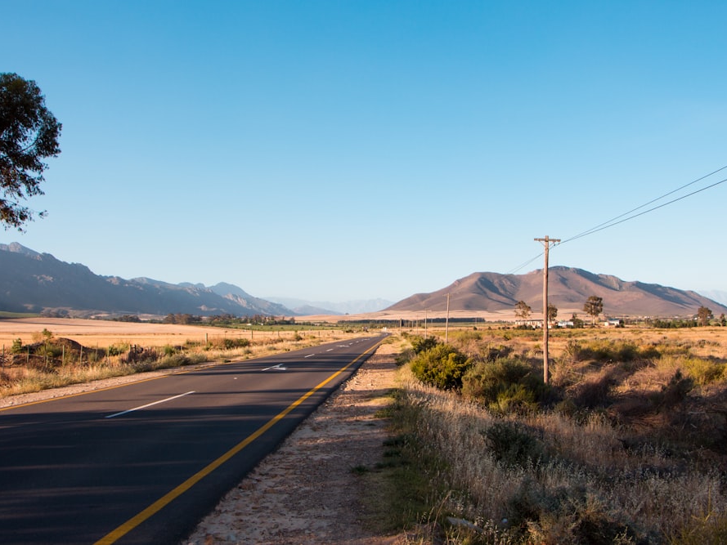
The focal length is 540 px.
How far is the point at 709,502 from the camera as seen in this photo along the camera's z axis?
6.85m

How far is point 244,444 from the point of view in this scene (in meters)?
9.27

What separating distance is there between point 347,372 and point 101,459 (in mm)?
17483

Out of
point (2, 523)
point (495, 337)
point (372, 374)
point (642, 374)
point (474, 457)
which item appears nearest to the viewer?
point (2, 523)

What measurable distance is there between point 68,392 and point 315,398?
731 cm

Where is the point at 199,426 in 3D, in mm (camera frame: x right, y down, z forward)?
(-3293, 3098, 10755)

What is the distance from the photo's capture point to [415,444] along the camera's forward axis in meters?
8.90

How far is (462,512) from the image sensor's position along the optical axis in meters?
5.66

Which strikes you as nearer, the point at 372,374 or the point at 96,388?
the point at 96,388

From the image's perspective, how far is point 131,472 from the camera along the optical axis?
726 cm

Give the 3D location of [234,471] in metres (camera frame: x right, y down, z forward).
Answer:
(-1.81, 2.79, 7.54)

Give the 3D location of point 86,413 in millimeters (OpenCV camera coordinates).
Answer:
(-6107, 3119, 11784)

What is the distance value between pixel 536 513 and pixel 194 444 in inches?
237

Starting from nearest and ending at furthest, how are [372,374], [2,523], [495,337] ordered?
[2,523], [372,374], [495,337]

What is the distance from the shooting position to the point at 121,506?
588cm

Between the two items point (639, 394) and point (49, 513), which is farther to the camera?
point (639, 394)

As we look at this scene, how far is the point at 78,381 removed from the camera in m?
19.2

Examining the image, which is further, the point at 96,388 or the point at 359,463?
the point at 96,388

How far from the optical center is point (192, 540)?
199 inches

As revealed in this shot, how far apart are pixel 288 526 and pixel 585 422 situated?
11393mm

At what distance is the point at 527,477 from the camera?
6.37m

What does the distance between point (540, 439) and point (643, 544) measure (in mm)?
6956

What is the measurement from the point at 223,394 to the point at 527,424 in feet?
28.3
